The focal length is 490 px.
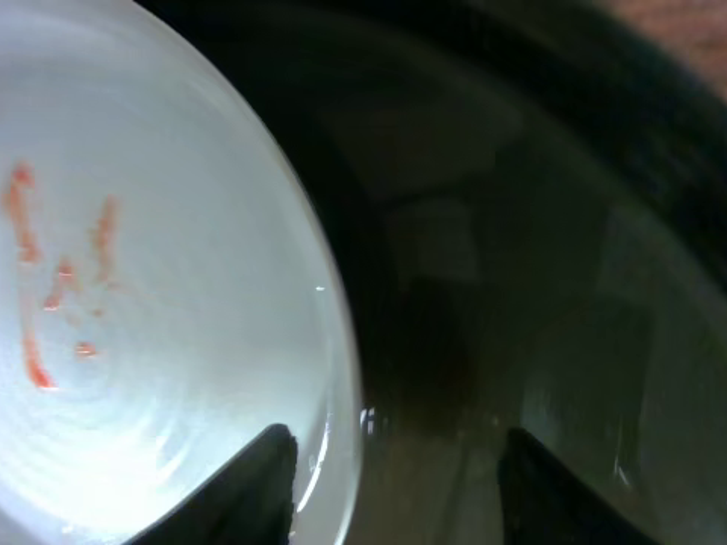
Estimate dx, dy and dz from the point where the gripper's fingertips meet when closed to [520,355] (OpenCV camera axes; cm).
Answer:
(3.2, -1.5, 2.0)

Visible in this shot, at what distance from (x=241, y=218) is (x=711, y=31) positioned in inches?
4.51

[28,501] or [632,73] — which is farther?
[28,501]

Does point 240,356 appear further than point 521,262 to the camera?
Yes

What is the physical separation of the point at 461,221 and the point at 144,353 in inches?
3.91

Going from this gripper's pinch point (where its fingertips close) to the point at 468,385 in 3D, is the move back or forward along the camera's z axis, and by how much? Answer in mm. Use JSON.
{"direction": "forward", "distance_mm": 24}

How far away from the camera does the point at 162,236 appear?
0.137 meters

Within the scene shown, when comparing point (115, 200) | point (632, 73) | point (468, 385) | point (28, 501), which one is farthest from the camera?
point (28, 501)

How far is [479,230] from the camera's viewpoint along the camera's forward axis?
0.112 m

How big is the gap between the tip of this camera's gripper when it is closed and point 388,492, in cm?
4.5

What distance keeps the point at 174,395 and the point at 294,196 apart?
69 mm

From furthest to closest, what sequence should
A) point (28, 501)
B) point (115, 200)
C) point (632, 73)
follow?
point (28, 501) → point (115, 200) → point (632, 73)

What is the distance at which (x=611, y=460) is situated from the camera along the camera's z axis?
0.113 m

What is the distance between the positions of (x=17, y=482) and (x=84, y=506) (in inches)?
1.18

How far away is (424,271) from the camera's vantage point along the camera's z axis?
11.8 cm

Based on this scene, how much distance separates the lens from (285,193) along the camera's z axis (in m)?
0.127

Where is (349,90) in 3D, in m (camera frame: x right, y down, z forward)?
(-0.003, -0.043, 0.117)

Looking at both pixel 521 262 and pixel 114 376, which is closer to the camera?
pixel 521 262

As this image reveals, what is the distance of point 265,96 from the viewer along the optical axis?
12.4 centimetres

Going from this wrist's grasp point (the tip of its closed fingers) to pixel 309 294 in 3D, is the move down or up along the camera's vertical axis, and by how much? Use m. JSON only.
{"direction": "up", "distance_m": 0.029}

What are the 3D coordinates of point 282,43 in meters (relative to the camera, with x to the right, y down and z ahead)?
(-0.020, -0.056, 0.121)

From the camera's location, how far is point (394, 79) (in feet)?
0.372

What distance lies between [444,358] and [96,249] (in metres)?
0.103

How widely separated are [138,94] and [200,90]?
18 mm

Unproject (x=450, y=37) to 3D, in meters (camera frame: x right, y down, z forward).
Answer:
(0.019, -0.052, 0.106)

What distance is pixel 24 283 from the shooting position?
0.513 feet

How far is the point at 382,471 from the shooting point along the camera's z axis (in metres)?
0.132
